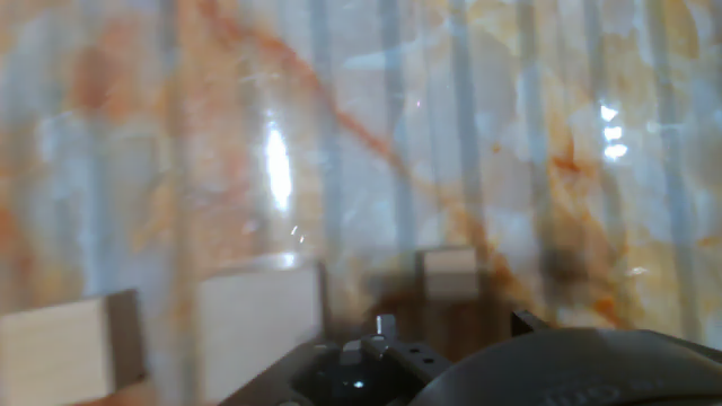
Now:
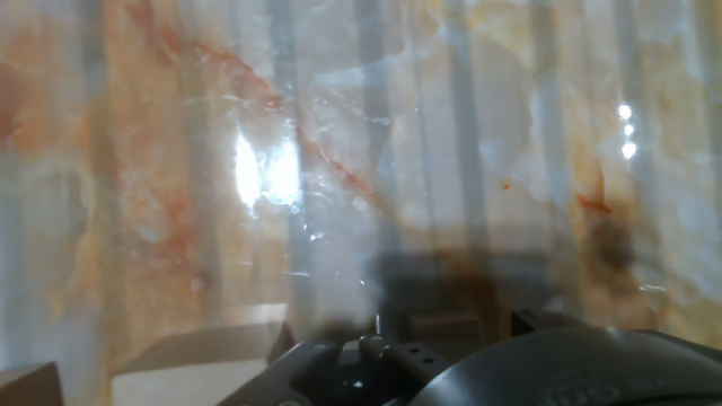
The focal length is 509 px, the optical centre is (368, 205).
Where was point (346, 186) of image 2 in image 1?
[369, 149]
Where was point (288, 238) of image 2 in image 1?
[322, 190]
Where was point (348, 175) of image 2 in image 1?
[370, 140]
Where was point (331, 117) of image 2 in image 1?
[357, 93]
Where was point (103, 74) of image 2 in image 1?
[175, 57]
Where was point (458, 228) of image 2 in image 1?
[458, 183]
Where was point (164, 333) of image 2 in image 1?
[225, 263]
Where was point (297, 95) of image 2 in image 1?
[330, 75]
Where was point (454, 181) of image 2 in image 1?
[455, 145]
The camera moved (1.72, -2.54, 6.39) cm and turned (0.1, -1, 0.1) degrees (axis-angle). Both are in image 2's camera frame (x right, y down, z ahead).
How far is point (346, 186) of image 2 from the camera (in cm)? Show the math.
Match in image 1: (369, 149)
Lens distortion: small
Corrected for the turn = (369, 149) rotated by (-0.1, 1, -0.1) degrees = (378, 150)
Parallax in y = 150 - 186 = -36 px
Pixels from centre = 150 - 205 = -55 px
Depth = (focal length * move down - pixels from centre * move ahead) / parallax = (509 * (-2.54) - (-55) * 6.39) / (-36) = (-1292.86 - (-351.45)) / (-36) = -941.41 / (-36) = 26.2 cm
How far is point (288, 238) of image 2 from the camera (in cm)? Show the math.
Match in image 1: (322, 190)
Lens distortion: small
Corrected for the turn = (322, 190) rotated by (-0.1, 1, -0.1) degrees = (331, 191)
Parallax in y = 191 - 238 = -47 px
Pixels from centre = 191 - 205 = -14 px
Depth = (focal length * move down - pixels from centre * move ahead) / parallax = (509 * (-2.54) - (-14) * 6.39) / (-47) = (-1292.86 - (-89.46)) / (-47) = -1203.4 / (-47) = 25.6 cm
